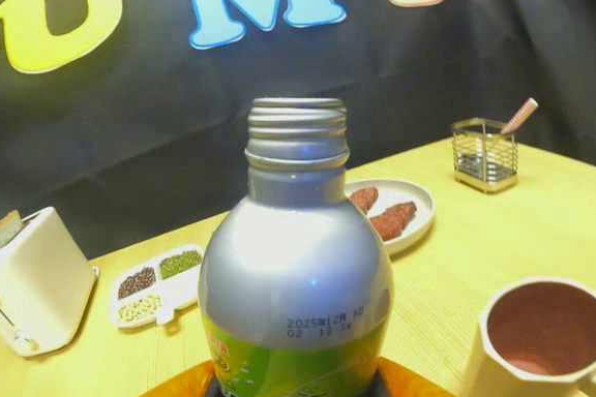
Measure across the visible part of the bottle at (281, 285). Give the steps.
True size ~ 5.6 cm
Opposite edges: (198, 285), (392, 285)
Apparent size = 392 - 198 = 194 px
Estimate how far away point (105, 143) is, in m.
0.553
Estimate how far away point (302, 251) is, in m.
0.085
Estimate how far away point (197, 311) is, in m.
0.388
